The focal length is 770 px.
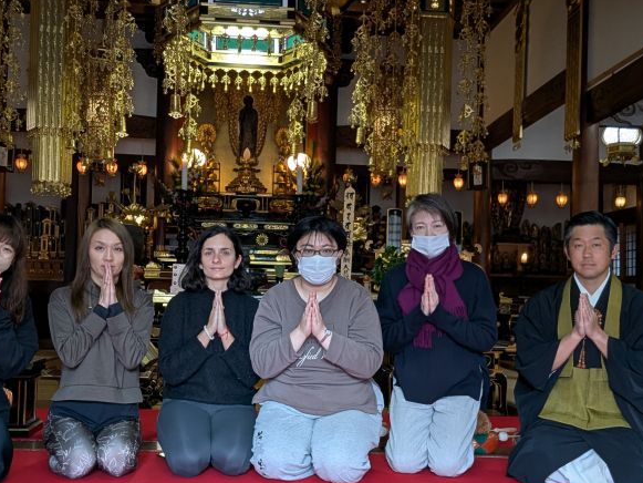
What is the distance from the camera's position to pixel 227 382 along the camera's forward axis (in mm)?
2979

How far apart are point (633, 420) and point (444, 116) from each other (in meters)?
4.14

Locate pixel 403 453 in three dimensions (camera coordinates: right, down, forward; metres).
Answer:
(0.32, 0.83, 2.96)

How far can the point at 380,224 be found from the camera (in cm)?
1129

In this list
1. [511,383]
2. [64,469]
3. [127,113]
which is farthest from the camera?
[127,113]

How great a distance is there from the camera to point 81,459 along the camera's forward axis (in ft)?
8.89

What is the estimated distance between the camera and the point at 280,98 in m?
11.0

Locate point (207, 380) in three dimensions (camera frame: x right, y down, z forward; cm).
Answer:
(-45, 54, 296)

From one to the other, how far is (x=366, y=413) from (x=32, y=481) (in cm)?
124

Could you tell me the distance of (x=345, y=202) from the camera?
5.01 meters

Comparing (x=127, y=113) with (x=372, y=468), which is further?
(x=127, y=113)

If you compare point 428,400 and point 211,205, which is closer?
point 428,400

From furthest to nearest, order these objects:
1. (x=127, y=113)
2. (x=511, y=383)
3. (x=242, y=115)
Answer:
1. (x=242, y=115)
2. (x=127, y=113)
3. (x=511, y=383)

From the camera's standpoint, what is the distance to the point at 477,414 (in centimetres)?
314

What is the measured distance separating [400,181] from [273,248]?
9.80 feet

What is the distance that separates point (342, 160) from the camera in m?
12.2

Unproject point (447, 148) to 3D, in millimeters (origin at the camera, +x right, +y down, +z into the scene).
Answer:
(1061, -776, 6511)

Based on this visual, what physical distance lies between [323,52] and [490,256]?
5.72m

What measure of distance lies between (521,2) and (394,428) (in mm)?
8462

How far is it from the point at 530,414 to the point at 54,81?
16.3ft

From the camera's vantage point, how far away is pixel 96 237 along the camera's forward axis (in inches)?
116

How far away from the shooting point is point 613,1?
775 centimetres

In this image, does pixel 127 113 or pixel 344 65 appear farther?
pixel 344 65
